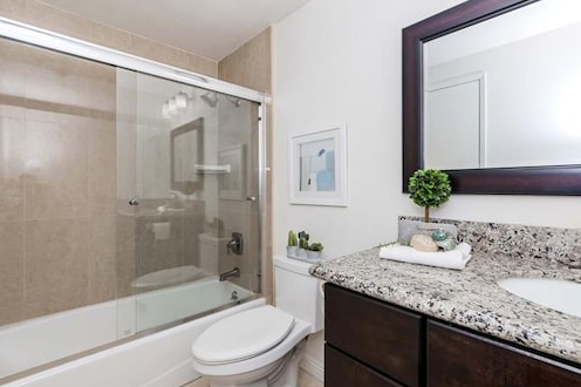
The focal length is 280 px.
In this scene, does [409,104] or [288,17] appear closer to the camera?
[409,104]

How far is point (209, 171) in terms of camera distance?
2174 mm

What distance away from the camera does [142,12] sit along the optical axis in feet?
6.44

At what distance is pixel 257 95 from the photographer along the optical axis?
207 centimetres

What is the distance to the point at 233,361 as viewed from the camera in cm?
118

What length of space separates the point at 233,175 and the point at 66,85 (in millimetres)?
1197

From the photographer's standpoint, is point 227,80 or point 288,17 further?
point 227,80

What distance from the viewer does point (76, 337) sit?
1916 millimetres

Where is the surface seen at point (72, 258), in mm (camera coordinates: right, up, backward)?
(-1426, -431, -2012)

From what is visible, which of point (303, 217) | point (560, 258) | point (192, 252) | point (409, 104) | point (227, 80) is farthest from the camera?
point (227, 80)

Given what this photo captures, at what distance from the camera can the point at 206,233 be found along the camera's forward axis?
218 centimetres

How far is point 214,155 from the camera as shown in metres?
2.20

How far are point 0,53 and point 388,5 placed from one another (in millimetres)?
2185

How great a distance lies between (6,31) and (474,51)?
1895mm

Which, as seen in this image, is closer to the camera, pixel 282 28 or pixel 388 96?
pixel 388 96

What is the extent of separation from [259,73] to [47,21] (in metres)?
1.34

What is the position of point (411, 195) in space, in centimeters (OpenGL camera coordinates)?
(49, -1, -108)

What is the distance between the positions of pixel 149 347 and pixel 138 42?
6.98 ft

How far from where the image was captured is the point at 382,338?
2.21 feet

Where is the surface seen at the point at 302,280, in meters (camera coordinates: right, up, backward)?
(0.08, -0.48, -1.56)

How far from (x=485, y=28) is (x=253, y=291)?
79.6 inches

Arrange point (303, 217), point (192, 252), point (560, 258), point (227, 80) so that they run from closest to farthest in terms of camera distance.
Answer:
1. point (560, 258)
2. point (303, 217)
3. point (192, 252)
4. point (227, 80)

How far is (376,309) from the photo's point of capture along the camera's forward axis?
0.69 meters
